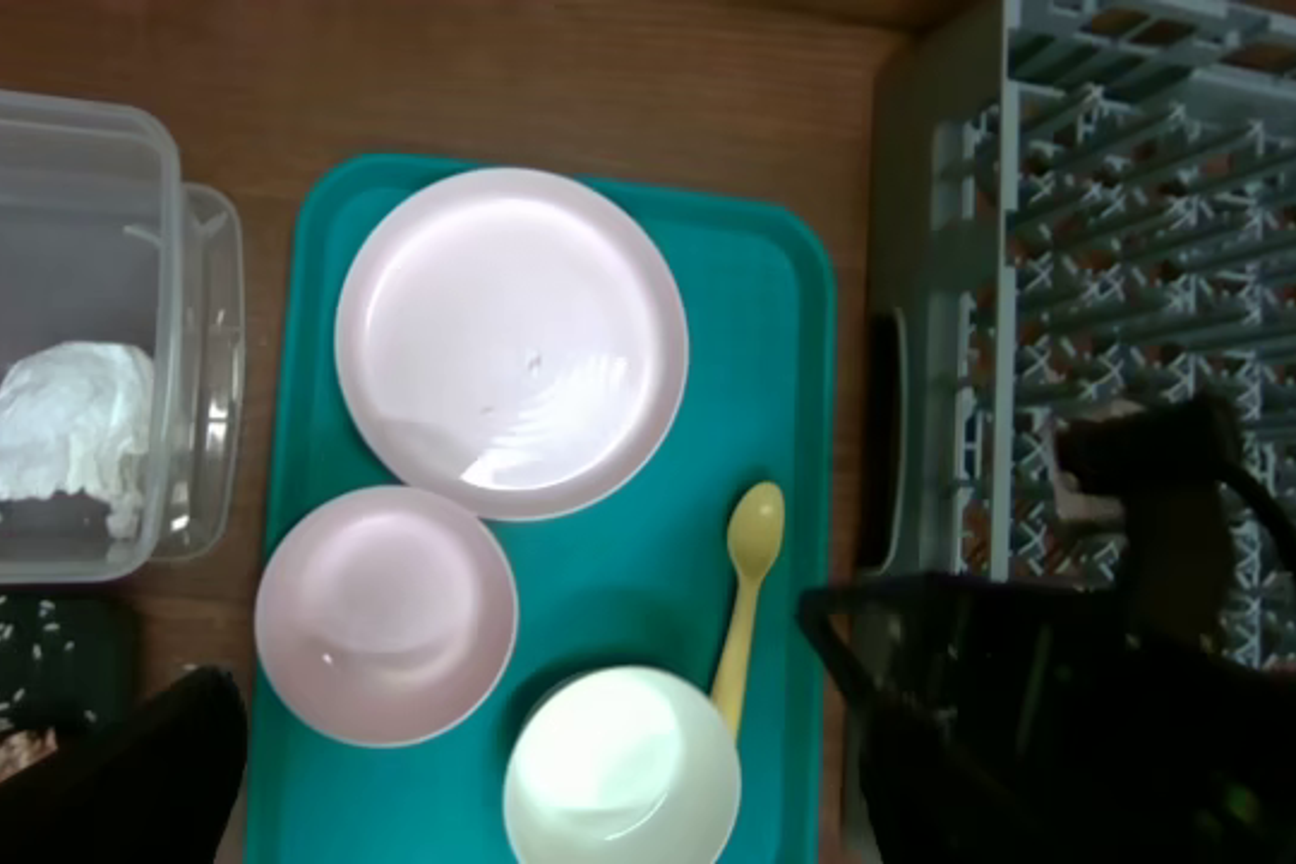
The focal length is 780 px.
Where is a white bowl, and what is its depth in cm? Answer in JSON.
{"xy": [510, 315], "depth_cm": 42.9}
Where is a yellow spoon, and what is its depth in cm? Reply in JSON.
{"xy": [754, 531], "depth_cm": 43.9}
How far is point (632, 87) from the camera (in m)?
0.460
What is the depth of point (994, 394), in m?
0.382
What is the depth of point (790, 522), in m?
0.456
